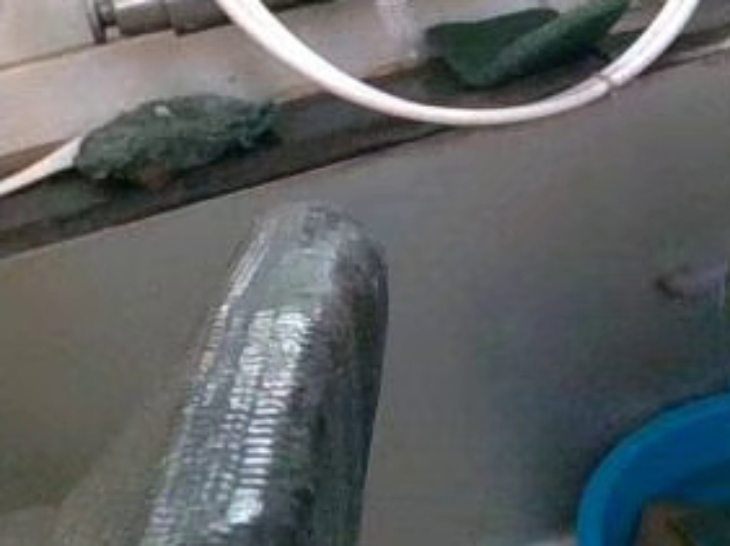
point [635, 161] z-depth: 415 mm
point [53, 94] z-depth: 428 mm
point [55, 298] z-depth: 389 mm
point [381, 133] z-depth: 395 mm
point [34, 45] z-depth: 419 mm
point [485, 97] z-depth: 394 mm
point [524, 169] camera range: 407 mm
